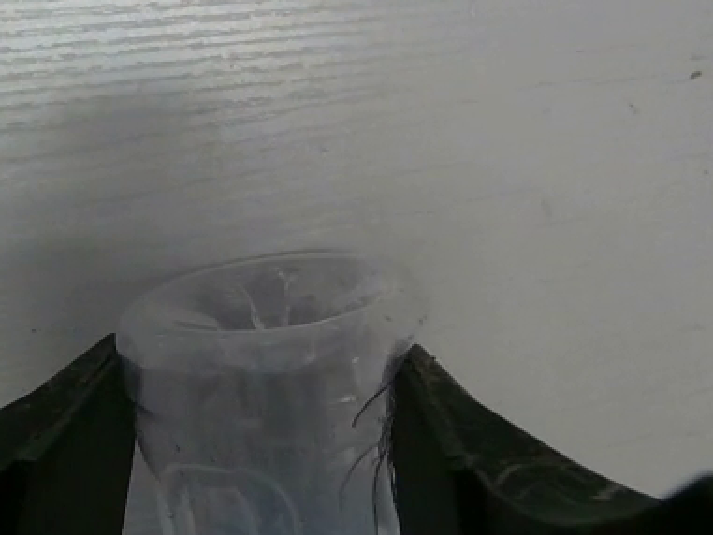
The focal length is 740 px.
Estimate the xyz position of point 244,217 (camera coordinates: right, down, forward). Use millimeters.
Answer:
(-26, -12, 170)

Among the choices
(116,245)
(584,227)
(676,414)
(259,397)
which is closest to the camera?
(259,397)

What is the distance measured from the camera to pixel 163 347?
139 millimetres

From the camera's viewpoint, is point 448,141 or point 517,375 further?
point 517,375

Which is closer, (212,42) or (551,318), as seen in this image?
(212,42)

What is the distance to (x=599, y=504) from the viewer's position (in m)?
0.070

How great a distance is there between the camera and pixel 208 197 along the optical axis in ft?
0.546

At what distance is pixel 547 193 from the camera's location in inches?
7.59

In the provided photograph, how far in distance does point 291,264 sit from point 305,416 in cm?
4.2

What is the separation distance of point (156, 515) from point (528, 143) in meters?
0.132

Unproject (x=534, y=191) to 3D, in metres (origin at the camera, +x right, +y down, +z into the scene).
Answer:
(0.045, -0.019, 0.191)

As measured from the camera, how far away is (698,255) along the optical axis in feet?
0.693

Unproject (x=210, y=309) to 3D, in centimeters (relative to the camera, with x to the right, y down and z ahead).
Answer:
(-3.2, 0.9, 15.9)

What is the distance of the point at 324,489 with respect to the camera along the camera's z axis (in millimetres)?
150

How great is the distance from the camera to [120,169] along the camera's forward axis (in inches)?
6.26

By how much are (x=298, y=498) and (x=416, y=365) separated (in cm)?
4.4

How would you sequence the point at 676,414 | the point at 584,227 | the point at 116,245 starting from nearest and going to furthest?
the point at 116,245
the point at 584,227
the point at 676,414

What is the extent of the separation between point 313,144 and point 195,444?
7.3cm

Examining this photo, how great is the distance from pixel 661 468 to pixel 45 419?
188 millimetres

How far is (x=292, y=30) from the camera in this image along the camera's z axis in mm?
164

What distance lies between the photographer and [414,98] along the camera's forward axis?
0.176 meters

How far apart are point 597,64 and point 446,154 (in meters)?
0.045

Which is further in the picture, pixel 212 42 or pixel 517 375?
pixel 517 375
